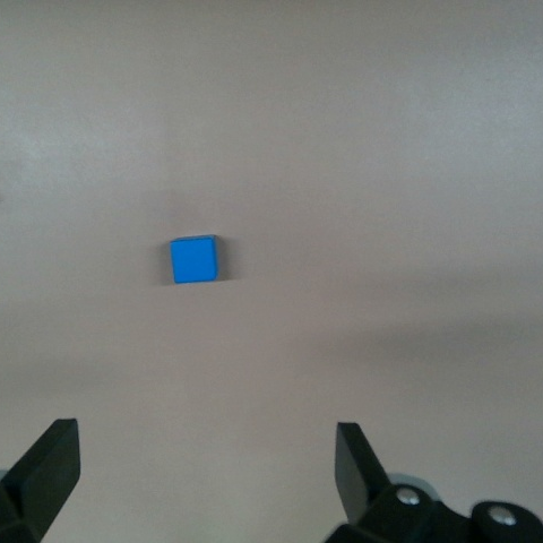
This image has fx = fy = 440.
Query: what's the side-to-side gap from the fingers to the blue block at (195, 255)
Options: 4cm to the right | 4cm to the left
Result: 4cm to the left
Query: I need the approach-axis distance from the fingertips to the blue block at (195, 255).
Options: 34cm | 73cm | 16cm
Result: 34cm
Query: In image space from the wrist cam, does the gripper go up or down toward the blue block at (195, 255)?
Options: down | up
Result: up
